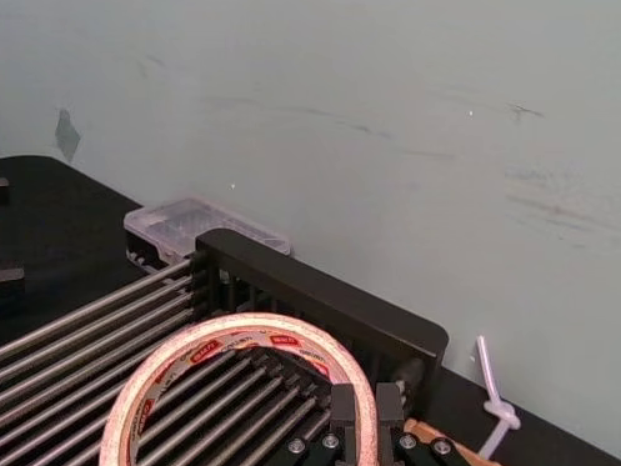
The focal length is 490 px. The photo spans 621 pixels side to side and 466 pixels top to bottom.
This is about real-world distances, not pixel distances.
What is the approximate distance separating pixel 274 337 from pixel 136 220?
0.346 m

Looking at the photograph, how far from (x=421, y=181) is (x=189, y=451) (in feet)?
0.821

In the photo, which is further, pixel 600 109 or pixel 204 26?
pixel 204 26

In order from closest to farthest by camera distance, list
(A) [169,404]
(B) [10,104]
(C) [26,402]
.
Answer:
(C) [26,402] → (A) [169,404] → (B) [10,104]

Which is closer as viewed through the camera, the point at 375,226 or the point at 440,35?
the point at 440,35

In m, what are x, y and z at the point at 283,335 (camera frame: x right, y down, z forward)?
(-0.011, 0.040, 0.194)

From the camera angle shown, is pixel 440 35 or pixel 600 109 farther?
pixel 440 35

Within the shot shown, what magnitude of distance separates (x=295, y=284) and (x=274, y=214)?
16.2cm

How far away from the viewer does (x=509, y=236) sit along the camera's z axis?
1.136ft

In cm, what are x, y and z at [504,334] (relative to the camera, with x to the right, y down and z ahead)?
(15.2, 8.0, 37.4)

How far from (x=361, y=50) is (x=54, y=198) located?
467 mm

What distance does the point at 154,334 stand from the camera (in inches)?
15.17

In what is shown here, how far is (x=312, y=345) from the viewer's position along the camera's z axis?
188 mm

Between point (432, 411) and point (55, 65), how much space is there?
65.7 centimetres

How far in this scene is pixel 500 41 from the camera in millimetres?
309

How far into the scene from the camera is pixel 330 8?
15.10 inches

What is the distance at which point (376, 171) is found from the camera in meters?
0.403

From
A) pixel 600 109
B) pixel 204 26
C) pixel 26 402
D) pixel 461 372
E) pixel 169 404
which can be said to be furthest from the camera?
pixel 204 26

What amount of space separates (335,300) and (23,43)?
664mm

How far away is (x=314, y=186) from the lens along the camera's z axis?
45.3cm

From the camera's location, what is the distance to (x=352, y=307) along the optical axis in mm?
330

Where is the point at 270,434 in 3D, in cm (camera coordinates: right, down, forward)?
(-2.7, 13.7, 33.4)

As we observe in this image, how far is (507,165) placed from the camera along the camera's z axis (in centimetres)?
33.1
